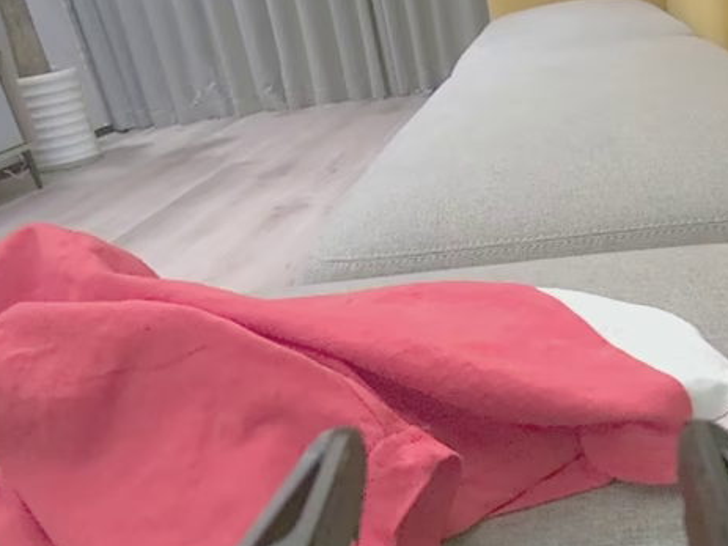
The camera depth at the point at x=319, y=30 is 3.94 meters.
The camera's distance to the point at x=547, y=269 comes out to 0.45 meters.
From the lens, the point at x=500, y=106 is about 1.02 meters away.
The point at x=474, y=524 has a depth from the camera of 0.24 meters.
